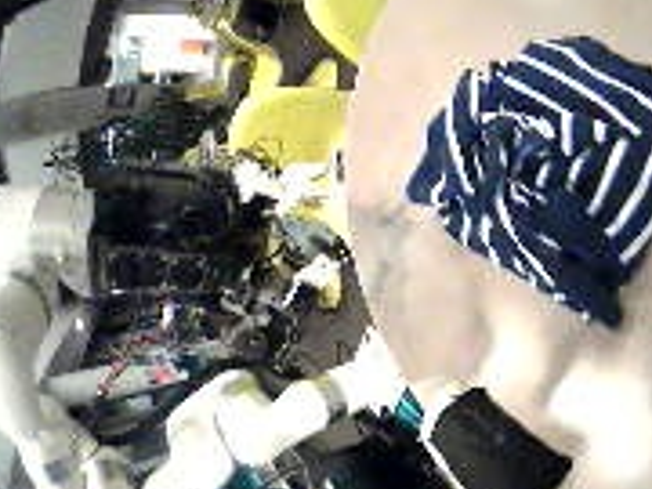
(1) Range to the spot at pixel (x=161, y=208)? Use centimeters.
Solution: 18.4 cm.
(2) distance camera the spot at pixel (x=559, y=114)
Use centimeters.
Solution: 16.5 cm.
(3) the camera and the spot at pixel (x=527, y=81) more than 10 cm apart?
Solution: Yes.
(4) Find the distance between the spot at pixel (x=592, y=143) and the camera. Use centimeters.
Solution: 14.4 cm.
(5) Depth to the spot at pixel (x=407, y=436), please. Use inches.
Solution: 18.5 in.
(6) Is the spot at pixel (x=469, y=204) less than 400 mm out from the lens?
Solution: Yes.
